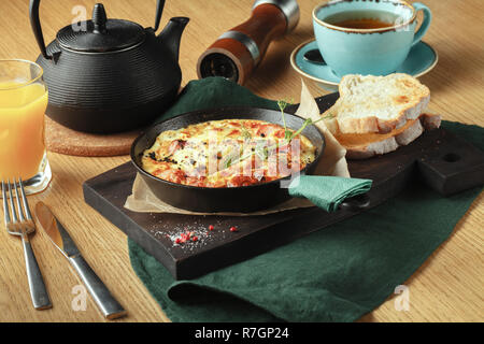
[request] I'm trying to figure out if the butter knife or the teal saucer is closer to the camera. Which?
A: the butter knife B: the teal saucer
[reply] A
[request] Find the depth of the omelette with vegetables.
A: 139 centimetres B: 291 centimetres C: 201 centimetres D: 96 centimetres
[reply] D
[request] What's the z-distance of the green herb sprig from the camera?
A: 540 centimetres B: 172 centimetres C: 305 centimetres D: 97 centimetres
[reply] D
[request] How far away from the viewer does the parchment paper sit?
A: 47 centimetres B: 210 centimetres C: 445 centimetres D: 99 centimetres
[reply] D
